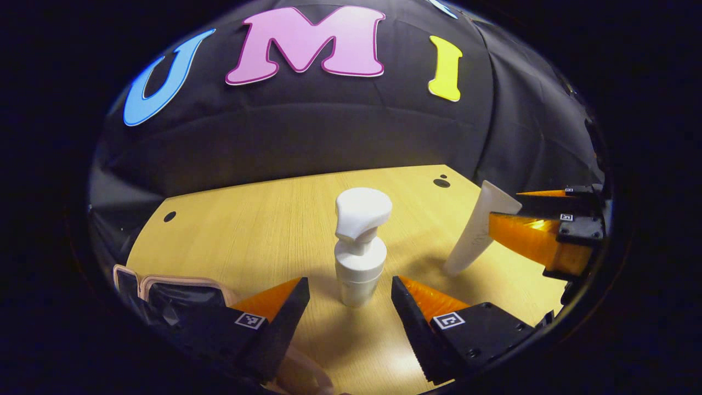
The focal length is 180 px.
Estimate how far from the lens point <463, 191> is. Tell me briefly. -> The scene depth at point <463, 191> is 460 mm.
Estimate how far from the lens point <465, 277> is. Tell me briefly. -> The scene depth at point <465, 277> is 230 mm.
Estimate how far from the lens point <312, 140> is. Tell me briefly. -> The scene depth at point <312, 140> is 410 mm.
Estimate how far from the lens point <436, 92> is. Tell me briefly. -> The scene depth at point <436, 92> is 371 mm.
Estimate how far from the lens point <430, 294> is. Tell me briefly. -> The scene depth at point <430, 294> is 103 mm.
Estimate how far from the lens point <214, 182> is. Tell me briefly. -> The scene depth at point <214, 182> is 405 mm.
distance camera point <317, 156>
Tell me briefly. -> Point <317, 156> is at a depth of 452 mm.
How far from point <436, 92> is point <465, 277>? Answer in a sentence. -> In the real scene, point <465, 277> and point <436, 92> are separated by 531 mm, point to point.
